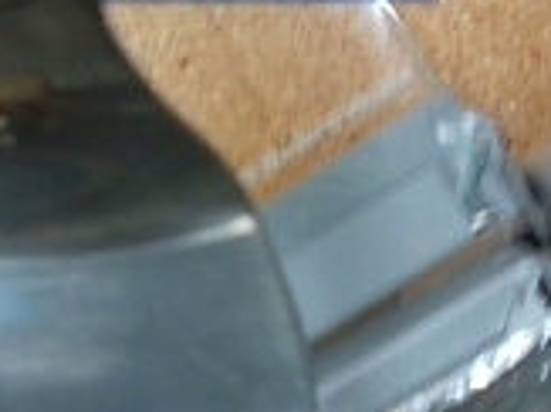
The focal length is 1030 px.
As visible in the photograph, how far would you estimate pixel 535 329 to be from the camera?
0.159 m

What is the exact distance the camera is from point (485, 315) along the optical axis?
0.530 ft

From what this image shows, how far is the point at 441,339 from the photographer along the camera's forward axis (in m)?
0.161

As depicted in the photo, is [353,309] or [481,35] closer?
[353,309]

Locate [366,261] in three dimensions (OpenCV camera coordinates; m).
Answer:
(0.015, 0.009, 0.170)

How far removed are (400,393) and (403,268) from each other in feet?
0.069

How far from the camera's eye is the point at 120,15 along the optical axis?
0.225 meters

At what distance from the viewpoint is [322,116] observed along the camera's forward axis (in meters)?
0.237

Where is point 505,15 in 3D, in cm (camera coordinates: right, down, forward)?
(5.2, -4.4, 24.1)

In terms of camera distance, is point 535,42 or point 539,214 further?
point 535,42

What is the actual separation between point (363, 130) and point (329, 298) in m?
0.077

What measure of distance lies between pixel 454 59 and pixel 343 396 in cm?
10.7

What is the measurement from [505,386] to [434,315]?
1.5 cm

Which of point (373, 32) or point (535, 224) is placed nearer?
point (535, 224)

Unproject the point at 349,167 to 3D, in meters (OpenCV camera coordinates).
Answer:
(0.012, -0.006, 0.173)

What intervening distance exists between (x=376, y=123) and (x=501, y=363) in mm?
92

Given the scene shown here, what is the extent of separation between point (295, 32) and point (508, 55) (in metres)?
0.050

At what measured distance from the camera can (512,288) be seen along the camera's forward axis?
0.162 meters

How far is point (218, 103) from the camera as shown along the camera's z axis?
9.15 inches

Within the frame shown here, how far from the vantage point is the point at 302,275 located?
0.169m

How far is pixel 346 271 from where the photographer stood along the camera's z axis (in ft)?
0.557
